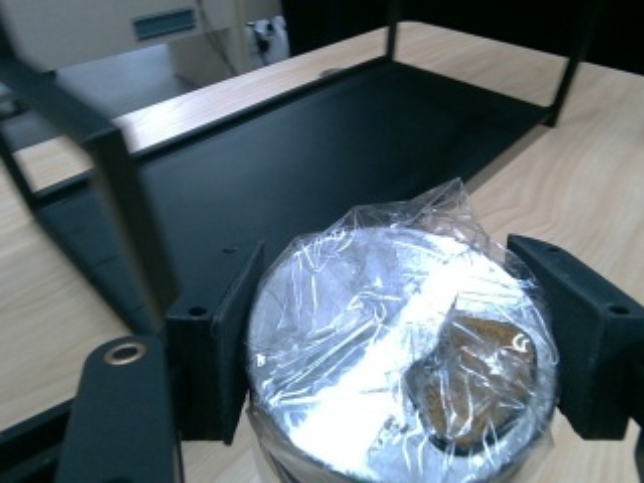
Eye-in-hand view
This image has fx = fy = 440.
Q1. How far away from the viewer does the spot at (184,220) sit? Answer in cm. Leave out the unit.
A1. 34.4

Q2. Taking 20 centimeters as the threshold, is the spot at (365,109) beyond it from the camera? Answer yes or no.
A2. Yes

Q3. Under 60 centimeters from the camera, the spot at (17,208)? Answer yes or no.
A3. Yes

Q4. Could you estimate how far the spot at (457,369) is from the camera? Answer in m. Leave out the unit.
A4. 0.072

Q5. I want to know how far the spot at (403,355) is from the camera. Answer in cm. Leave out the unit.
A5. 7.4

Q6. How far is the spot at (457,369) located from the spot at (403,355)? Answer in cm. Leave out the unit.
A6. 0.9

